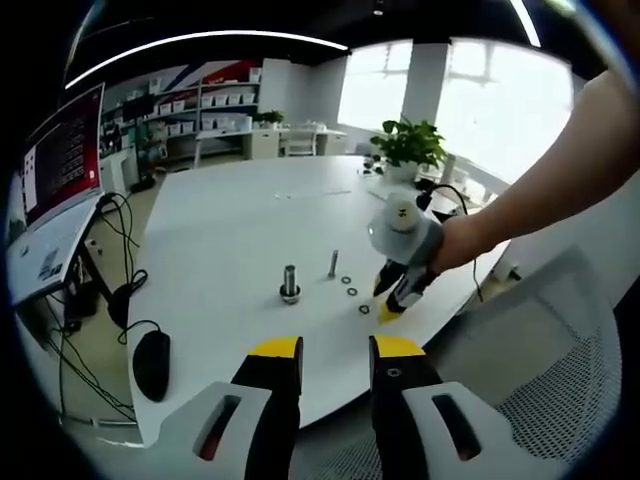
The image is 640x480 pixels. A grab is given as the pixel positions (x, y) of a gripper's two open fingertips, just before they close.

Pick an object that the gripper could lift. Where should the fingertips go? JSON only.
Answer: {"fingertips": [[276, 281], [303, 284]]}

